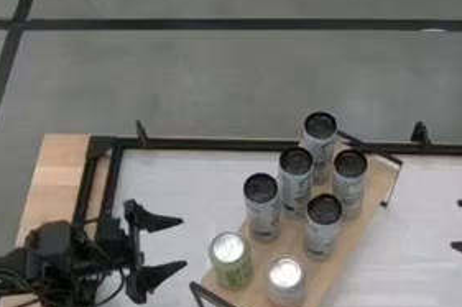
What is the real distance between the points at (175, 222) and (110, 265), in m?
0.129
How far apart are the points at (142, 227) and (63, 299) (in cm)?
19.2
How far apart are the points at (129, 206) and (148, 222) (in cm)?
4.3
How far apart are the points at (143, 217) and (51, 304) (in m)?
0.245
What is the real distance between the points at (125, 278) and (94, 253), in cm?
7.8
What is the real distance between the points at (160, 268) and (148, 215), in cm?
10.5
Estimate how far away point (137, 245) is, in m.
0.897
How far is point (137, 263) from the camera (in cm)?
87.9
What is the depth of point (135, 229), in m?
0.914
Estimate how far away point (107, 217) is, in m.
0.837
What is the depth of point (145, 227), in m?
0.928
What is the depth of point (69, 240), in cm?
80.7
